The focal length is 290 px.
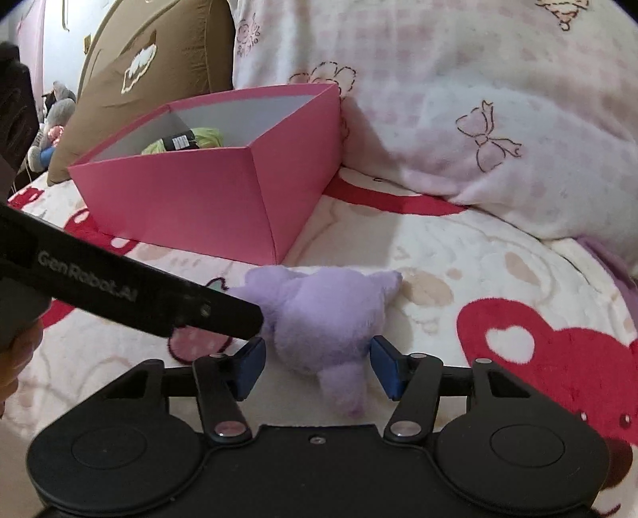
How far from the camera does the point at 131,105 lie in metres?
0.427

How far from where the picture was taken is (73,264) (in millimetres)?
68

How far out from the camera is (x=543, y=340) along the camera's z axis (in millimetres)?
159

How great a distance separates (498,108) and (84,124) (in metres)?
0.821

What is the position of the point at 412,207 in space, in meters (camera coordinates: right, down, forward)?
(0.096, -0.070, 0.285)

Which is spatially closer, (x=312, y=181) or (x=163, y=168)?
(x=163, y=168)

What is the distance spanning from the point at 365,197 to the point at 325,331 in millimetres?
195

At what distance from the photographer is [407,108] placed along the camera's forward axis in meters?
0.276

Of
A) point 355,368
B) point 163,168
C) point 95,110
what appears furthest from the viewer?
point 95,110

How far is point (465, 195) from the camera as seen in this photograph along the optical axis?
0.895ft

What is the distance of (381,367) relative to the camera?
0.373ft

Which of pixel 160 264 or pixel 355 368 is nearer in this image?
pixel 355 368

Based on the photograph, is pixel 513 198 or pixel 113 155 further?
pixel 113 155

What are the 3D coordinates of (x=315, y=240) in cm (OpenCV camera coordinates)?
(-0.1, -3.2, 26.3)

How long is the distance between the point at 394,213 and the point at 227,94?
0.915 ft

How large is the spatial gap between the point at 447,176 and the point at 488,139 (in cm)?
6.2

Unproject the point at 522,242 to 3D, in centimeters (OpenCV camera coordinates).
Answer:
(19.6, -3.2, 23.3)

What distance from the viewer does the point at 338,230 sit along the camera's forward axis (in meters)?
0.269

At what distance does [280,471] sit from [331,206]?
276 millimetres

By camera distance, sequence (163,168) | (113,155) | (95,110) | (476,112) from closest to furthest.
(163,168), (476,112), (113,155), (95,110)

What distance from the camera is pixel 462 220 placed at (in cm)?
26.4

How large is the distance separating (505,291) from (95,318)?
35.3 centimetres

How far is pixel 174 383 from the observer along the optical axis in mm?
81
